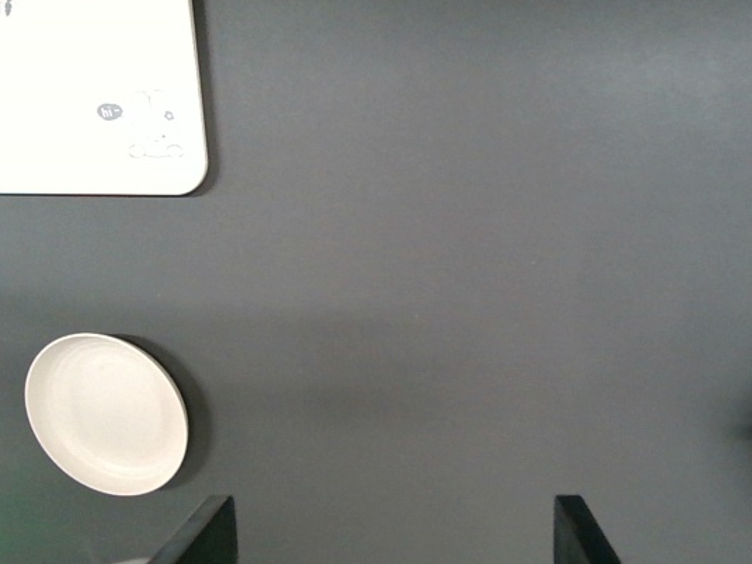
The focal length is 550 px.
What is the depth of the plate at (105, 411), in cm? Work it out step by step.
Real size ≈ 20.2 cm
Edge pixels: (43, 349), (171, 477)
Apparent size = √((171 − 43)² + (477 − 349)²) = 181 px
Distance from the camera = focal length × real size / apparent size = 550 × 20.2 / 181 = 61.4 cm
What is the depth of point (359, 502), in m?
0.62
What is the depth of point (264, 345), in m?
0.58
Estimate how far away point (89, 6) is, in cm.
50.8
